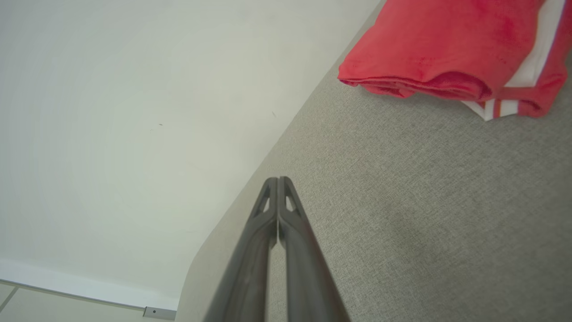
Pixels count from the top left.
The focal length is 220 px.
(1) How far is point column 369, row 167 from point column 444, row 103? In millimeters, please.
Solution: 78 millimeters
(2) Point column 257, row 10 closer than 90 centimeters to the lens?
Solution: yes
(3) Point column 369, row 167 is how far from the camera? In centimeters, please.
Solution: 21.0 centimeters
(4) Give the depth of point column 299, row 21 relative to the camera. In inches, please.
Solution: 19.0 inches
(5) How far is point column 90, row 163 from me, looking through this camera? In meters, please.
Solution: 0.615 meters
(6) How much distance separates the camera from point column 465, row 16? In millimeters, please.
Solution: 124 millimeters
